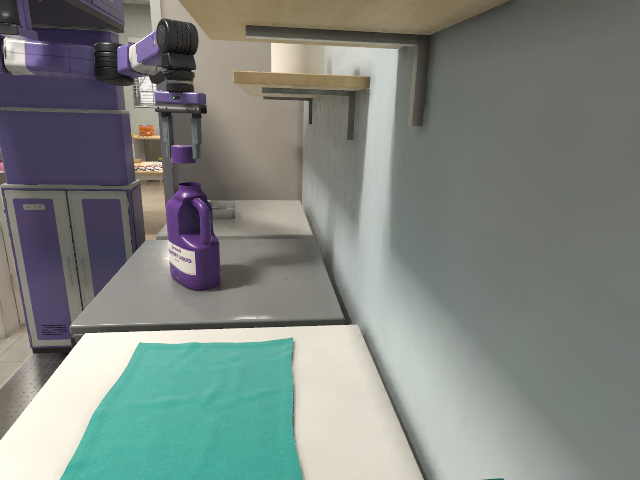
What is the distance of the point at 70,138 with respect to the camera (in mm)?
1705

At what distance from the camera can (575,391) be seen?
0.285 metres

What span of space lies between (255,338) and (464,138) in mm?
561

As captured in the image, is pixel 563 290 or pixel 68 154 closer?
pixel 563 290

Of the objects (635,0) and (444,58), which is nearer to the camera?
(635,0)

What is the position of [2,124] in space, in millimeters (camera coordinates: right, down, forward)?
(-1221, -444, 1662)

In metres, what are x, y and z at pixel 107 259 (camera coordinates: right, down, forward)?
(-0.911, 0.084, 1.852)

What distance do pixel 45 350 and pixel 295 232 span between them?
131.5 centimetres

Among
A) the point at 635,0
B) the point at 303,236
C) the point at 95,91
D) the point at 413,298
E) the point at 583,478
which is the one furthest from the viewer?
the point at 95,91

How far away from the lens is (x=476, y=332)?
41.8 centimetres

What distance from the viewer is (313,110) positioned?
1.801m

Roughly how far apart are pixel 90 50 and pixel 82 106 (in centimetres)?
58.7

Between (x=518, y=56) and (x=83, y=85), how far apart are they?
1.754 m

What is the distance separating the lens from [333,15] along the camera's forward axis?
1.417 ft

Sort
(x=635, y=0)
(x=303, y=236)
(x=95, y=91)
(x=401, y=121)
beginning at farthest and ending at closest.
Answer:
(x=95, y=91) > (x=303, y=236) > (x=401, y=121) > (x=635, y=0)

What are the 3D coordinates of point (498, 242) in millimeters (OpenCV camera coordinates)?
(156, 2, 377)

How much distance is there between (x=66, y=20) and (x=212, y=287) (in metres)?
1.167

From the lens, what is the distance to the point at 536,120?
0.323m

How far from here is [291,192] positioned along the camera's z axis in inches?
93.59

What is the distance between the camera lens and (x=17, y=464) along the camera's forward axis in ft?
1.738

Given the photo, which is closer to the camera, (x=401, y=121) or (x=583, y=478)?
(x=583, y=478)

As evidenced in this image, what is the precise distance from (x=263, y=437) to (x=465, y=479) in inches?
10.40

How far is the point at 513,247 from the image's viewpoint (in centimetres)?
35.5
